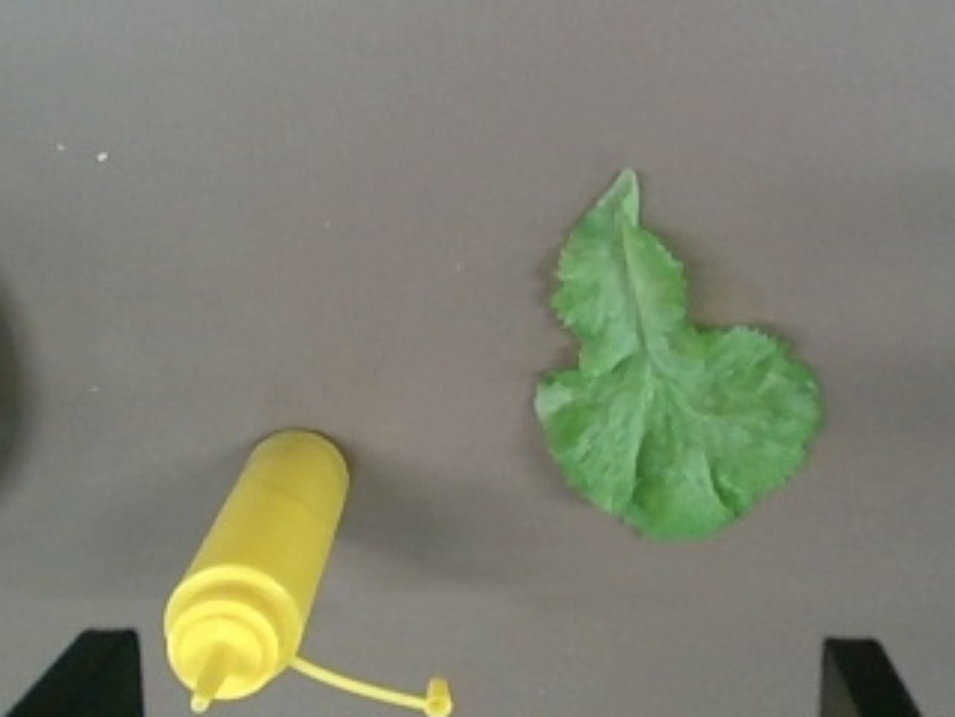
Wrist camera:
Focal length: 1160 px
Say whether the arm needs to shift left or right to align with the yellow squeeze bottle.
left
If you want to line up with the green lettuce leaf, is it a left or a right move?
right
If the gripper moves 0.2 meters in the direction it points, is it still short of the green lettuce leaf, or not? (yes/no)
yes
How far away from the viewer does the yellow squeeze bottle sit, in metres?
0.38 meters
